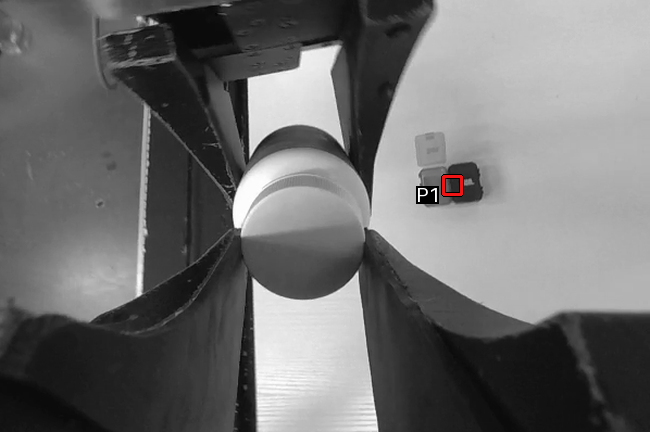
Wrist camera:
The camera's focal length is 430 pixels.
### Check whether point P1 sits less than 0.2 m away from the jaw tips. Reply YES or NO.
NO.

